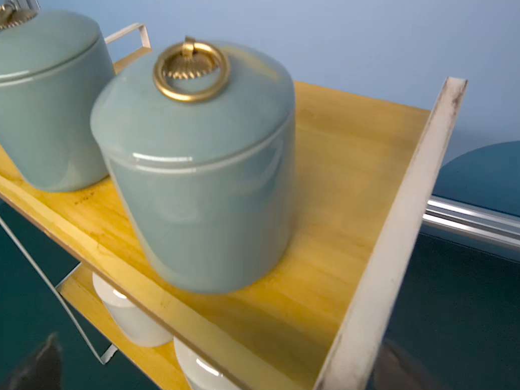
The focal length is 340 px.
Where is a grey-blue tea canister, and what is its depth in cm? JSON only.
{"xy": [193, 116], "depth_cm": 10.2}
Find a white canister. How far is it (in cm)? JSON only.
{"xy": [133, 321], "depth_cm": 28.4}
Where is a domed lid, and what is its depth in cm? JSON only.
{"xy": [23, 43], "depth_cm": 16.3}
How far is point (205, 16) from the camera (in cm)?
52.1
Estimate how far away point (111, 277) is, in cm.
15.9
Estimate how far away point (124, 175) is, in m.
0.109
